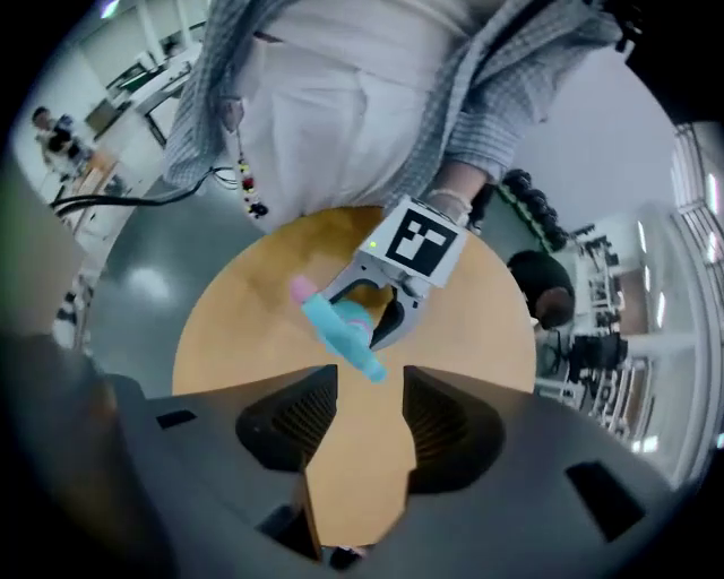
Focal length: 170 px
From the lens, the surface at column 337, row 256 is about 0.323 metres away.
Straight-line distance, the surface at column 275, row 228 to the surface at column 460, row 242: 0.330 metres.
The range from the camera to the surface at column 239, row 161 is 0.178 metres.
Of the surface at column 460, row 242 and the surface at column 346, row 372, the more distant from the viewpoint is the surface at column 346, row 372.
In the real scene, the surface at column 239, row 161 and the surface at column 337, row 256 are separated by 0.228 metres, point to point.
The surface at column 496, row 164 appears at a camera distance of 0.153 metres.
From the viewpoint of this photo, the surface at column 275, row 228 is 0.314 metres away.
The Euclidean distance from the surface at column 496, row 164 to the surface at column 272, row 183 measures 0.312 metres.
